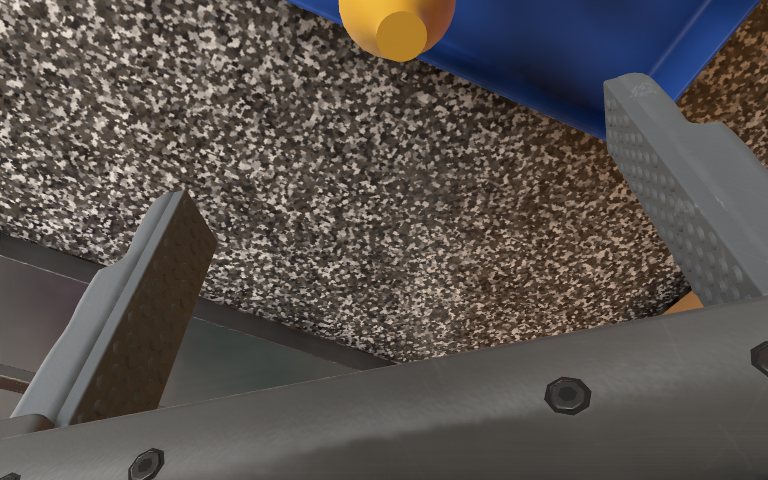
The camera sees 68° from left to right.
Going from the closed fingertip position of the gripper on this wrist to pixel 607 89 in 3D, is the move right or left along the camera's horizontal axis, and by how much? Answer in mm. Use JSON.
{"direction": "right", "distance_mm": 51}

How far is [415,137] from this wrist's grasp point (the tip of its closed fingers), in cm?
37.0

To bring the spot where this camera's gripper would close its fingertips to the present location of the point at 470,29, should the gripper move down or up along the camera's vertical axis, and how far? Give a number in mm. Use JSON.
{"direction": "up", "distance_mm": 146}

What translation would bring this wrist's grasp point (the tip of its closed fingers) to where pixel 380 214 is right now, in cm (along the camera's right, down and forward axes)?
(-0.5, -0.6, 41.7)

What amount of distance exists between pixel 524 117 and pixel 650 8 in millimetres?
125

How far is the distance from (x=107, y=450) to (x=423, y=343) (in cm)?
64.0

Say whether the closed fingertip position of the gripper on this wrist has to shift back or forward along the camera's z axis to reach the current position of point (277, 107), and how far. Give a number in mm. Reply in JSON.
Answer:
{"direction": "forward", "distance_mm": 339}

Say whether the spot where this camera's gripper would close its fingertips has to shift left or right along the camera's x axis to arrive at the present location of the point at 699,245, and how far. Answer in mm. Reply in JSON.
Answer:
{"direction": "right", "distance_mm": 53}

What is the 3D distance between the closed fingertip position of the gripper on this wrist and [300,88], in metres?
0.35

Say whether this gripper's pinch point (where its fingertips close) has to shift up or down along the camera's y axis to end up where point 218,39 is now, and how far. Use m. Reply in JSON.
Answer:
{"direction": "up", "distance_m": 0.140}

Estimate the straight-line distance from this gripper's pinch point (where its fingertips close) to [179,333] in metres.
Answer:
0.07

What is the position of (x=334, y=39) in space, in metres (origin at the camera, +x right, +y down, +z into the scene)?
(-0.039, -0.159, 0.456)

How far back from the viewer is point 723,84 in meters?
0.49

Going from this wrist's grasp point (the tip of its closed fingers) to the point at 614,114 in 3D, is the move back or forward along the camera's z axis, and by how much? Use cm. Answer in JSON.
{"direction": "back", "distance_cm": 1.9}

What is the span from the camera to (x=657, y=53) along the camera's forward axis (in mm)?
465

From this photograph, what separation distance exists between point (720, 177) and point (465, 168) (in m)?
0.44

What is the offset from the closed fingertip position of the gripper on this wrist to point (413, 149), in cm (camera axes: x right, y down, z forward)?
(2.5, -6.4, 36.9)

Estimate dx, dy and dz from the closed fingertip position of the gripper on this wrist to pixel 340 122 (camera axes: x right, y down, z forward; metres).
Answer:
(-0.040, -0.084, 0.350)

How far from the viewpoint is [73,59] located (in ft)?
1.51

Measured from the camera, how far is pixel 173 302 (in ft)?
0.46
